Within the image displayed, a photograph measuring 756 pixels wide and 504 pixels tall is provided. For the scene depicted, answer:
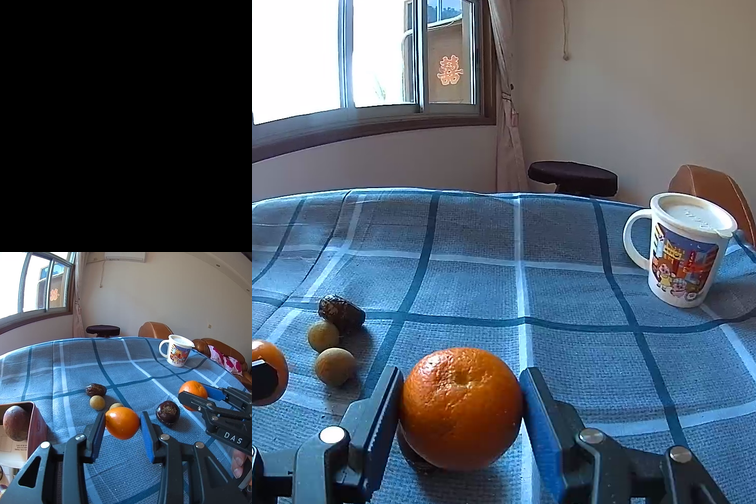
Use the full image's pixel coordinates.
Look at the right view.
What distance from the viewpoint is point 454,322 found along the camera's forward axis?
25.1cm

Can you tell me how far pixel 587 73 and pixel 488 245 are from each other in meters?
2.275

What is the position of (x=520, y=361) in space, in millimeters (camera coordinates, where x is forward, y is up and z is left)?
(210, -75, -13)

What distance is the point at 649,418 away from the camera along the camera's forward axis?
171 millimetres

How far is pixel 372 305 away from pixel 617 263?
10.72 inches

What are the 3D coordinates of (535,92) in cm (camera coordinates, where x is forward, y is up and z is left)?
(230.0, 129.6, -28.9)

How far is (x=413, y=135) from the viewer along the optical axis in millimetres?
1625

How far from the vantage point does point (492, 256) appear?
35.2cm

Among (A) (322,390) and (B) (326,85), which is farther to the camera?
(B) (326,85)

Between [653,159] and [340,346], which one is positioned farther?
[653,159]

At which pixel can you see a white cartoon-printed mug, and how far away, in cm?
(686, 248), 26.2 cm

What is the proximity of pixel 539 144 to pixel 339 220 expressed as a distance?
229.1cm

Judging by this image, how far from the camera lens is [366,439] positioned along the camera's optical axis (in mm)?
66

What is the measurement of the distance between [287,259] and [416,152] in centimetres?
149.3

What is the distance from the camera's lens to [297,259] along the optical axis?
12.84 inches

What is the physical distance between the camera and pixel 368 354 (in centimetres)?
20.7

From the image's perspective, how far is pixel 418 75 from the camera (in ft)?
5.292

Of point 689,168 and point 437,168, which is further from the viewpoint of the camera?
point 437,168
